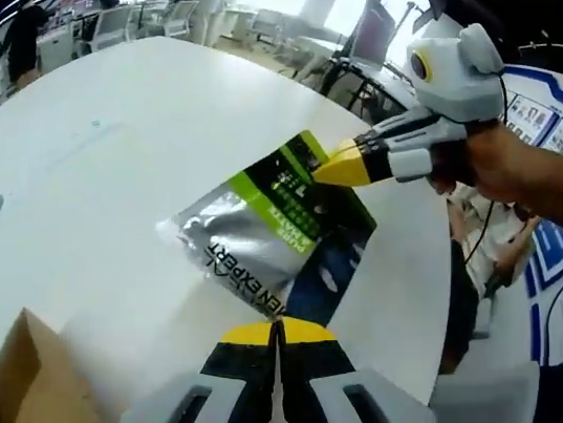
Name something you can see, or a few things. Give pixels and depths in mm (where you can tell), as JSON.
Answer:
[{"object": "pouch", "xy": [271, 228], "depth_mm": 147}, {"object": "box", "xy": [40, 385]}]

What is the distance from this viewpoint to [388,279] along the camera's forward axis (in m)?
0.238

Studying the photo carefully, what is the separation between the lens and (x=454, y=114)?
11.2 centimetres

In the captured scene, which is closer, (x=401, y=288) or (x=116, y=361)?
(x=116, y=361)

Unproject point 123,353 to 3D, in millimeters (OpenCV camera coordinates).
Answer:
(-123, 108, 111)

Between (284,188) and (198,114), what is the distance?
0.233 metres

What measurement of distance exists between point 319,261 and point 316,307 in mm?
32

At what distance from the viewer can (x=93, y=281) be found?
0.435 ft

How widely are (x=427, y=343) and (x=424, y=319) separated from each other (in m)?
0.034

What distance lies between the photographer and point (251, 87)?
42.3 centimetres

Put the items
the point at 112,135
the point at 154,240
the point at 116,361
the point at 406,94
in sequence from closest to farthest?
the point at 116,361
the point at 154,240
the point at 112,135
the point at 406,94

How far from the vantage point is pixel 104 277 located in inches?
5.48

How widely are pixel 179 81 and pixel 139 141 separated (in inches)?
8.50

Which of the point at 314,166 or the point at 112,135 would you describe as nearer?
the point at 314,166

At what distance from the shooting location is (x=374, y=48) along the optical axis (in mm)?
551

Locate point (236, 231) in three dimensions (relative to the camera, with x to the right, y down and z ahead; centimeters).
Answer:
(-2.8, 1.2, 13.4)

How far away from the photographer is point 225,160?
26.5 cm

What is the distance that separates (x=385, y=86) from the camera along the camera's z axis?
480 mm
